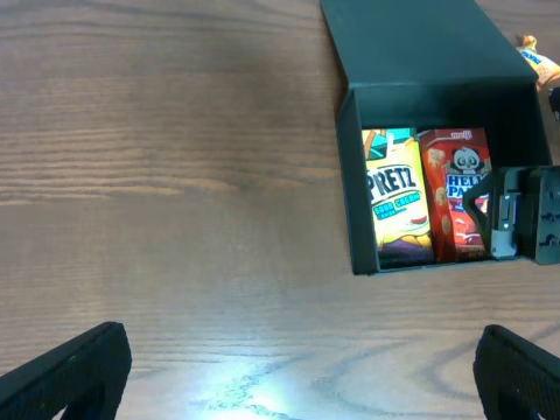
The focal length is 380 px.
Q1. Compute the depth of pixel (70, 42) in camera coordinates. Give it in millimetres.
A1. 450 mm

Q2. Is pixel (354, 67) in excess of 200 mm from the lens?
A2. yep

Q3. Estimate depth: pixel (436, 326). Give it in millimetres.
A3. 406 mm

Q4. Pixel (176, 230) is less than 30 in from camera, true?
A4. yep

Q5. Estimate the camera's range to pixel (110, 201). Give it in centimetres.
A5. 41.8 cm

